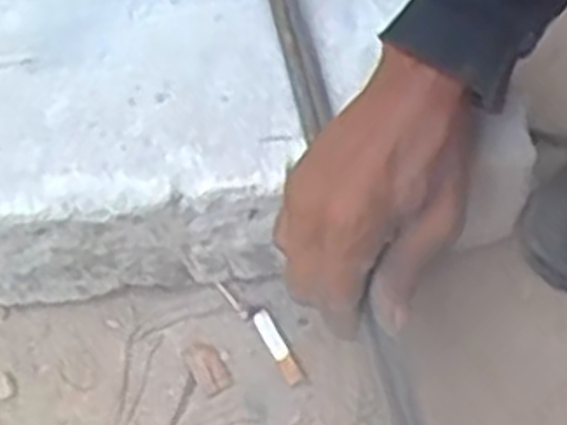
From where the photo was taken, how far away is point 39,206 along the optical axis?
0.543 meters

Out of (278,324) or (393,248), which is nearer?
(393,248)

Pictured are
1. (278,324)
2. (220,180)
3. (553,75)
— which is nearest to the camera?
(220,180)

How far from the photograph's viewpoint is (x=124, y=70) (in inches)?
22.94

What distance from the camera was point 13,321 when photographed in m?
0.622

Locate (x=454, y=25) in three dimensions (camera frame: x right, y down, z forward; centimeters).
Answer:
(7.8, -8.5, 48.7)

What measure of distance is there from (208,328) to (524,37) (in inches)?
9.62

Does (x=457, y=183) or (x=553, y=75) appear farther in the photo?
(x=553, y=75)

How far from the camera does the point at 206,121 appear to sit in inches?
22.29

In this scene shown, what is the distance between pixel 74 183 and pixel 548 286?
0.914 feet

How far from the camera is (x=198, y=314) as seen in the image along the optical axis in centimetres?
62.3

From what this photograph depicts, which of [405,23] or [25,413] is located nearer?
[405,23]

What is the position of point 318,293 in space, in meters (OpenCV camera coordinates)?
(0.016, 0.038, 0.496)

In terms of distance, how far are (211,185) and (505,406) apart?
0.205m

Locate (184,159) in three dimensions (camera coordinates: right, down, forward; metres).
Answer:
(-0.052, -0.028, 0.555)

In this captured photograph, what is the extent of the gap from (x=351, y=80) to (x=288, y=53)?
0.037 meters

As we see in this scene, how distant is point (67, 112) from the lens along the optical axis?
0.577m

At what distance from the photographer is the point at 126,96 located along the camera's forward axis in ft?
1.884

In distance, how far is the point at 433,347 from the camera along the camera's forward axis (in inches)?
23.75

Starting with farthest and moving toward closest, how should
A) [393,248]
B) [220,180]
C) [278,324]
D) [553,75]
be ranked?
[553,75] > [278,324] > [220,180] > [393,248]

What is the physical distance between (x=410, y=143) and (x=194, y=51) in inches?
6.44

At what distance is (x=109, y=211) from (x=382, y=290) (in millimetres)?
149

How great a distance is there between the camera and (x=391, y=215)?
1.565ft
